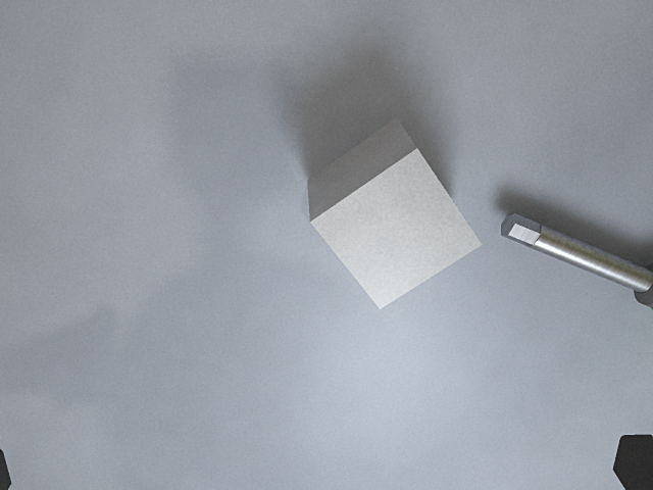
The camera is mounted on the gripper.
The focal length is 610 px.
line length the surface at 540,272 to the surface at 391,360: 6.3 cm
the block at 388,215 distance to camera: 16.5 cm
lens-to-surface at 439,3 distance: 17.5 cm
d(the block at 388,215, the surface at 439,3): 6.4 cm
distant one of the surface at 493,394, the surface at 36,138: the surface at 493,394
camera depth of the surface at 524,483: 25.7 cm
